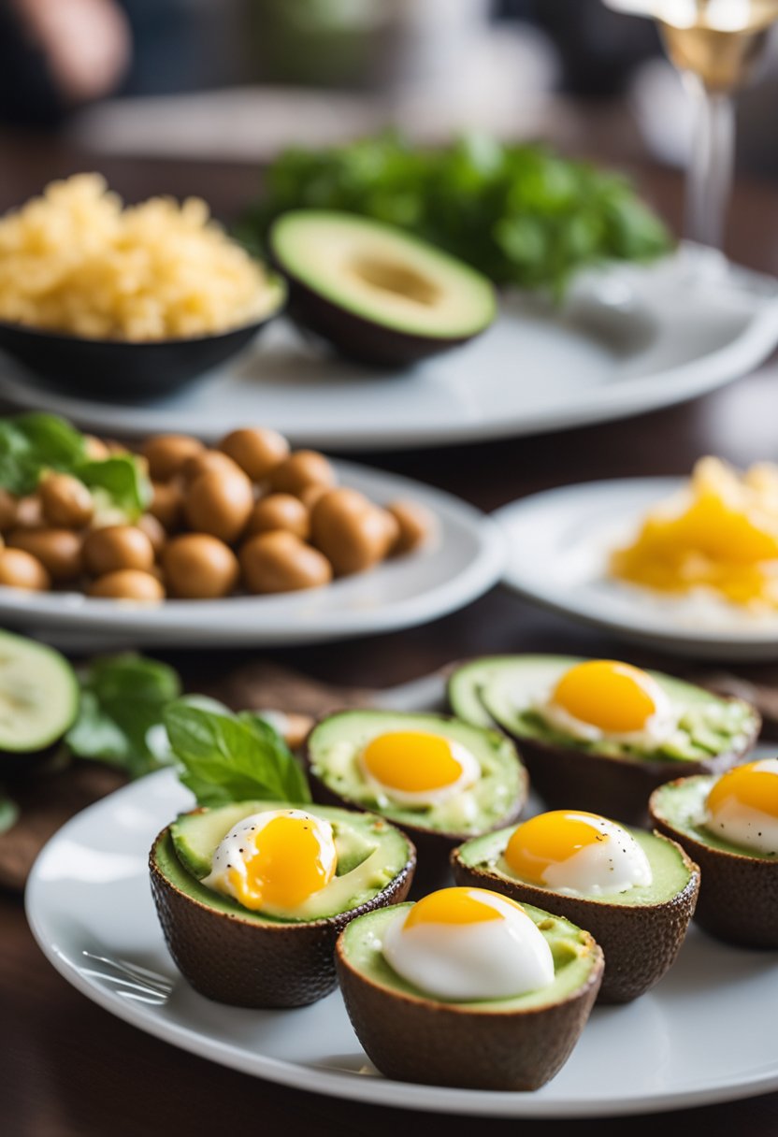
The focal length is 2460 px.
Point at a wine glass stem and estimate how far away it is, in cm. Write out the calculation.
Pixel: (709, 165)
Edges: (698, 77), (706, 245)
Size in pixels = √((706 − 698)² + (245 − 77)²) = 168 px
True size ≈ 9.1 cm
Depth = focal length × true size / size in pixels = 2460 × 9.1 / 168 = 133.2 cm
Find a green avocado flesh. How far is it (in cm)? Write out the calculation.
Pixel: (540, 678)
Edges: (448, 689), (751, 735)
Size in pixels = √((751 − 448)² + (735 − 689)²) = 306 px
True size ≈ 9.9 cm
Depth = focal length × true size / size in pixels = 2460 × 9.9 / 306 = 79.6 cm
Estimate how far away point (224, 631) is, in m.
0.883
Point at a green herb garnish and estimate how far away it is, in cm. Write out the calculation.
Pixel: (473, 205)
Edges: (266, 174), (668, 232)
Size in pixels = √((668 − 266)² + (232 − 174)²) = 406 px
True size ≈ 22.4 cm
Depth = focal length × true size / size in pixels = 2460 × 22.4 / 406 = 135.7 cm
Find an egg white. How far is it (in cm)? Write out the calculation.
Pixel: (471, 956)
Edges: (384, 953), (553, 959)
Size in pixels = √((553 − 384)² + (959 − 953)²) = 169 px
True size ≈ 4.4 cm
Depth = focal length × true size / size in pixels = 2460 × 4.4 / 169 = 64.0 cm
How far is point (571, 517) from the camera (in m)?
1.042
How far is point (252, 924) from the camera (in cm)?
66.3
